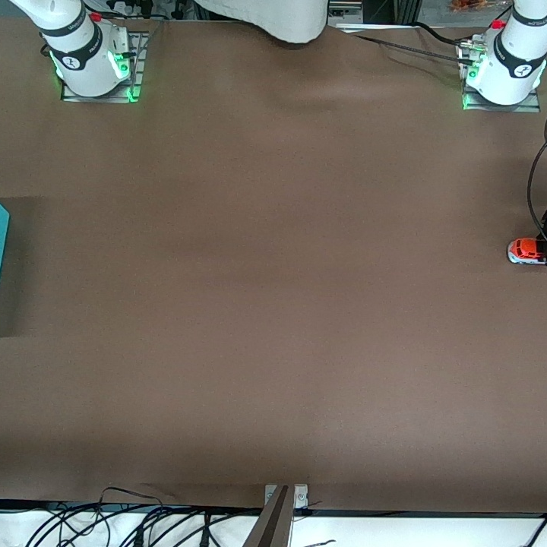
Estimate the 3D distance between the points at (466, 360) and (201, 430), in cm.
56.7
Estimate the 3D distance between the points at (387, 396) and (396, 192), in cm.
47.1
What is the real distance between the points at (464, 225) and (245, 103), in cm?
60.8
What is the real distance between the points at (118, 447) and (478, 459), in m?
0.713
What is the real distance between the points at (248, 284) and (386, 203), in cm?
37.3
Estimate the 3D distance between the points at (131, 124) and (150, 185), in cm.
18.1
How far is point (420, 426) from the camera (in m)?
1.003
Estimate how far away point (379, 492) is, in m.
0.962
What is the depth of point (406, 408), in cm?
101.4
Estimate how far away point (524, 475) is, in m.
0.973
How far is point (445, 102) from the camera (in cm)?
124.4
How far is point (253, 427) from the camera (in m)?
1.002
